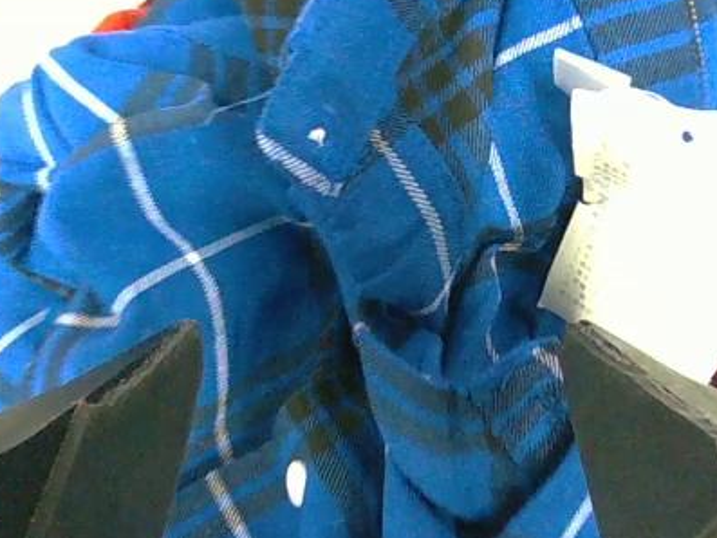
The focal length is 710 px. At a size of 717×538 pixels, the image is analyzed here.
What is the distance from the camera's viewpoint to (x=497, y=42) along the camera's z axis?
16.8 centimetres

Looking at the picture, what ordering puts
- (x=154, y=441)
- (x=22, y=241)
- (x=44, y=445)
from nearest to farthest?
(x=44, y=445), (x=154, y=441), (x=22, y=241)

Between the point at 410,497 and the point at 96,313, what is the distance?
9.5 centimetres

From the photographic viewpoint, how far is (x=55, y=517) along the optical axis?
86 mm

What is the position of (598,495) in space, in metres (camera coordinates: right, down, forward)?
(0.042, 0.040, 0.123)

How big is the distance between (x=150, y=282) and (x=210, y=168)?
0.034 m

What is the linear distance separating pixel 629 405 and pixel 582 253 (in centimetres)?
7.1

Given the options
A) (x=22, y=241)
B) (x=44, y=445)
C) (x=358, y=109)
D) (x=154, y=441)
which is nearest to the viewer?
(x=44, y=445)

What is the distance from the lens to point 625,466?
0.357ft

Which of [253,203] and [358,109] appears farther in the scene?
[253,203]

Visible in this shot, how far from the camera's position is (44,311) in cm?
24.5

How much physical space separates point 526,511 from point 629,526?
5.6 centimetres

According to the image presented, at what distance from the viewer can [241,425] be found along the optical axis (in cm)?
19.6

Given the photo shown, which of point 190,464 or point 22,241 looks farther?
point 22,241

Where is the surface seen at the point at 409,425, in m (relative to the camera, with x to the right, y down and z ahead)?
(0.011, 0.034, 0.158)

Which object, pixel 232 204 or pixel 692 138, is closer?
pixel 692 138

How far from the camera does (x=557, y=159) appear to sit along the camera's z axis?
17.1cm

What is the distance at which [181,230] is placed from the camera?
7.38 inches

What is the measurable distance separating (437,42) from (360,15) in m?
0.024

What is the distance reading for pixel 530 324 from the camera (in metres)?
0.187

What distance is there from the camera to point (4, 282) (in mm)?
246

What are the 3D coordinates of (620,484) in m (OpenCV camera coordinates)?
(0.042, 0.034, 0.112)

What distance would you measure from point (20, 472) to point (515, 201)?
0.419 feet
